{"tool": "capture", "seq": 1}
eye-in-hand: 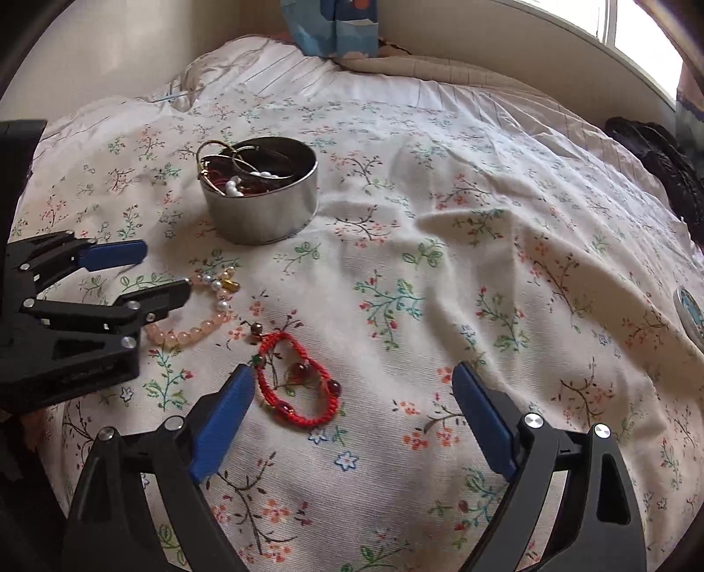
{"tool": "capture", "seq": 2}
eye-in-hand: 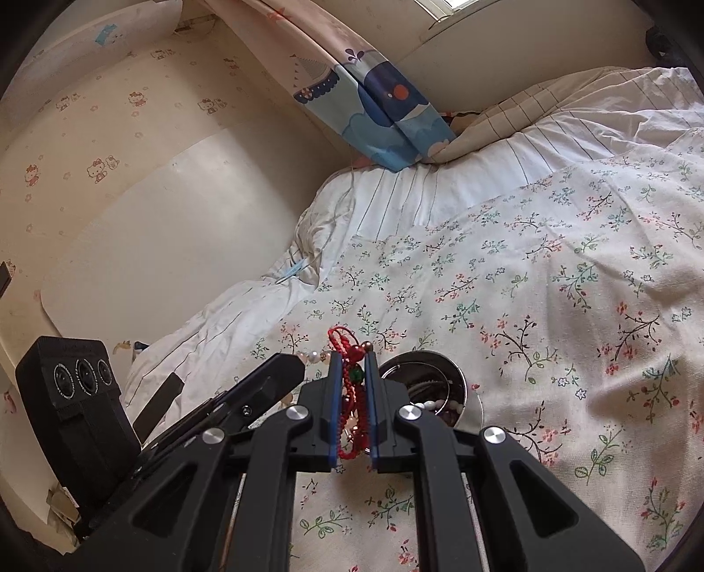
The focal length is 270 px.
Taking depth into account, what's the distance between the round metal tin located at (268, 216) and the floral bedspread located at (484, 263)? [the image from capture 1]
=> 16.0 cm
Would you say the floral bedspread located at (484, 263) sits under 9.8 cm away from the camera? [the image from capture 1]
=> nope
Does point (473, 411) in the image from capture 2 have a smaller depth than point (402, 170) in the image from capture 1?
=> yep
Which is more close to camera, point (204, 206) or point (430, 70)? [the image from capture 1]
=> point (204, 206)
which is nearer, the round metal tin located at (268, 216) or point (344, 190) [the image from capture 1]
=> the round metal tin located at (268, 216)
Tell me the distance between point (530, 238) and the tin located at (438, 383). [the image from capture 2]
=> 21.5 cm
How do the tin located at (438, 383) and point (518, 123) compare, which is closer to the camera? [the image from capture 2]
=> the tin located at (438, 383)
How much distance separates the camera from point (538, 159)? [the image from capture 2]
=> 38.7 cm
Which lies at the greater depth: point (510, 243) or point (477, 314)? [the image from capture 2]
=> point (510, 243)
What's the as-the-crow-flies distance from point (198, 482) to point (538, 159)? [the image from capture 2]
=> 61.0 cm
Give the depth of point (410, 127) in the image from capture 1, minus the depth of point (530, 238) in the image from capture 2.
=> 6.6 cm
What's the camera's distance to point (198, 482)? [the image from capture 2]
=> 4.6 cm
